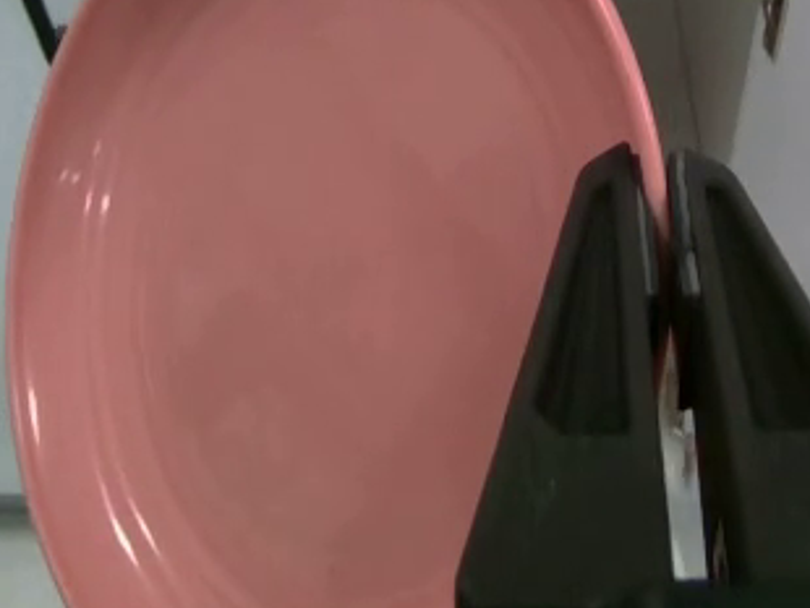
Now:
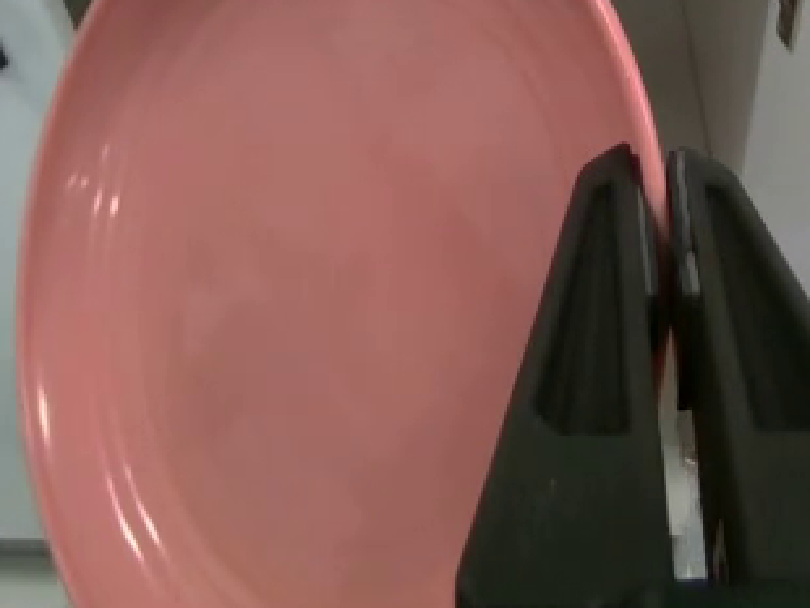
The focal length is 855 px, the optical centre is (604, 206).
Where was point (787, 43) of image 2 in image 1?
[772, 56]
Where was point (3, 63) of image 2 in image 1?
hidden
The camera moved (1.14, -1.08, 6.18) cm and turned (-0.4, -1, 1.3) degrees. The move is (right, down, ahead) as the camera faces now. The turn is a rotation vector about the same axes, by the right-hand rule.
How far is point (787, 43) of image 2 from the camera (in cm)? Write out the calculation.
Same point in image 1: (772, 56)
Lens distortion: small
Without the rotation = (772, 56) rotated by (0.4, 1, -1.3) degrees = (784, 45)
Disparity in x = 784 − 787 = -3 px, too small to triangulate
Depth by eye ≈ 40.1 cm
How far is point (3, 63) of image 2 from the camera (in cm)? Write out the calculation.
Same point in image 1: hidden, so can't triangulate
Depth by eye ≈ 42.5 cm
